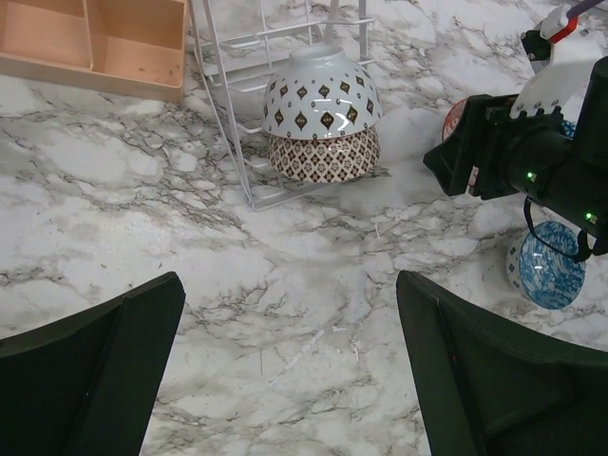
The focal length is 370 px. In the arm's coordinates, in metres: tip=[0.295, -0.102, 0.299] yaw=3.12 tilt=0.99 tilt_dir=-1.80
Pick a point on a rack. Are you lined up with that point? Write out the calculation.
Rack: pixel (264, 182)
Where the gripper would land, going straight down: (223, 270)
Gap right in the picture: about 0.046 m
Gap up in the picture: about 0.103 m
Picture right, in the arm's axes = (cos(yaw), sin(yaw)) = (cos(3.12), sin(3.12)) = (-1.000, 0.022)
Picture up, in the arm's axes = (-sin(yaw), cos(yaw)) = (-0.022, -1.000)
Move = gap right * picture right + gap up * picture up = 0.046 * (-1.000, 0.022) + 0.103 * (-0.022, -1.000) = (-0.048, -0.102) m
Target = tip + move = (0.295, -0.102) + (-0.048, -0.102) = (0.247, -0.204) m
Distance to move = sqrt((-0.048)^2 + (-0.102)^2) = 0.113 m
Lined up (within 0.02 m)? 0.113 >= 0.02, so no
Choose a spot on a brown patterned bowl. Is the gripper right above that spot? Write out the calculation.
Brown patterned bowl: pixel (343, 159)
Where the gripper would land, going straight down: (223, 270)
Gap right in the picture: about 0.092 m
Gap up in the picture: about 0.100 m
Picture right, in the arm's axes = (cos(yaw), sin(yaw)) = (cos(3.12), sin(3.12)) = (-1.000, 0.022)
Picture up, in the arm's axes = (-sin(yaw), cos(yaw)) = (-0.022, -1.000)
Move = gap right * picture right + gap up * picture up = 0.092 * (-1.000, 0.022) + 0.100 * (-0.022, -1.000) = (-0.094, -0.098) m
Target = tip + move = (0.295, -0.102) + (-0.094, -0.098) = (0.201, -0.200) m
Distance to move = sqrt((-0.094)^2 + (-0.098)^2) = 0.136 m
Lined up (within 0.02 m)? 0.136 >= 0.02, so no
